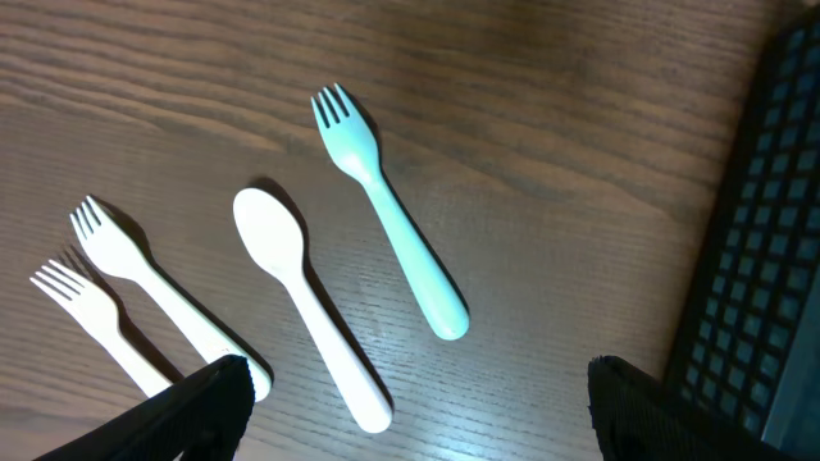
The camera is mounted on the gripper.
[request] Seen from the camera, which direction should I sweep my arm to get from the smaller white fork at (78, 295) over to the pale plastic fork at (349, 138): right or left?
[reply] right
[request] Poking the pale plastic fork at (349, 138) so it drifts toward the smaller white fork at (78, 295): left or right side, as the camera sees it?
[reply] right
